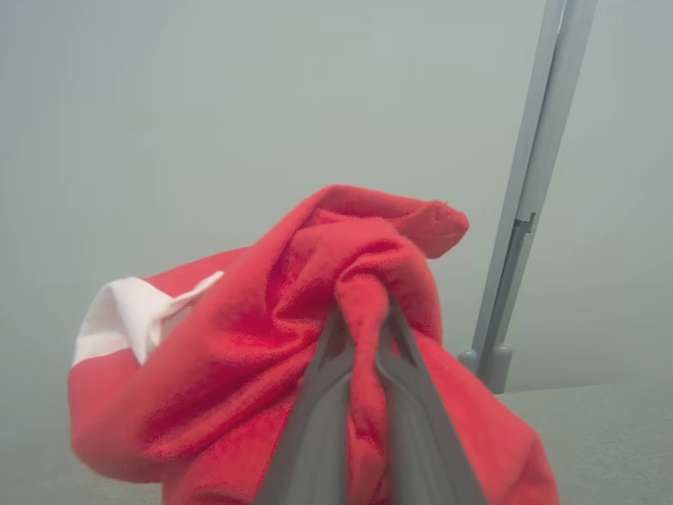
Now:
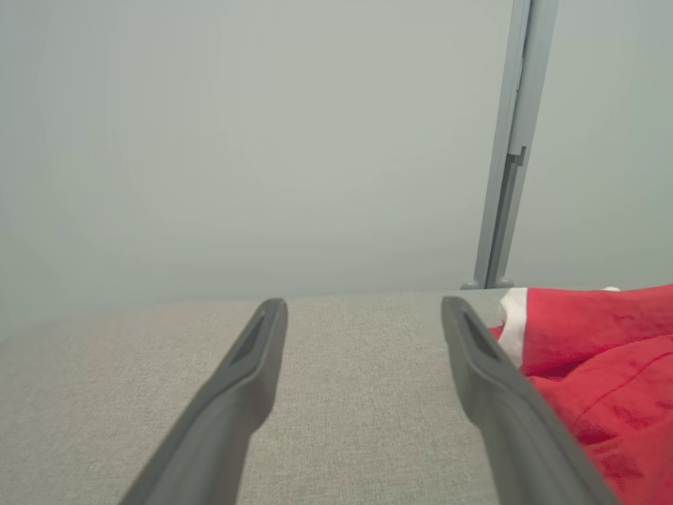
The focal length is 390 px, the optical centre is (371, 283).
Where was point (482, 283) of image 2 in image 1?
[479, 352]
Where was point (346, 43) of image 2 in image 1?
[341, 97]
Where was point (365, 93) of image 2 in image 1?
[361, 154]
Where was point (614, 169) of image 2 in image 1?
[622, 235]
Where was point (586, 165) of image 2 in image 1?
[595, 231]
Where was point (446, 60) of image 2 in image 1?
[455, 119]
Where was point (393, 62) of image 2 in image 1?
[395, 119]
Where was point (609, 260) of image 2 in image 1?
[609, 324]
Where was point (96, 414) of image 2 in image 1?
out of view
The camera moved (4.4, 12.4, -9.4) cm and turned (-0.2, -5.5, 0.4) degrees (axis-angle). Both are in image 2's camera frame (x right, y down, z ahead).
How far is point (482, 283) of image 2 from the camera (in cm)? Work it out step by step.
In image 1: (479, 352)
Lens distortion: small
Without the rotation = (479, 352) rotated by (0.2, 5.5, -0.4) degrees = (521, 352)
Disparity in y = 352 - 283 = 69 px
Pixels from centre = 352 - 283 = 69 px
Depth = (focal length * move down - pixels from centre * move ahead) / disparity = (390 * 12.4 - 69 * (-9.4)) / 69 = (4836 - (-648.6)) / 69 = 5484.6 / 69 = 79.5 cm
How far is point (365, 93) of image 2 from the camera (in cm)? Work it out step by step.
In image 1: (361, 154)
Lens distortion: small
Without the rotation = (361, 154) rotated by (0.2, 5.5, -0.4) degrees = (398, 152)
Disparity in y = 152 - 93 = 59 px
Pixels from centre = 152 - 283 = -131 px
Depth = (focal length * move down - pixels from centre * move ahead) / disparity = (390 * 12.4 - (-131) * (-9.4)) / 59 = (4836 - 1231.4) / 59 = 3604.6 / 59 = 61.1 cm
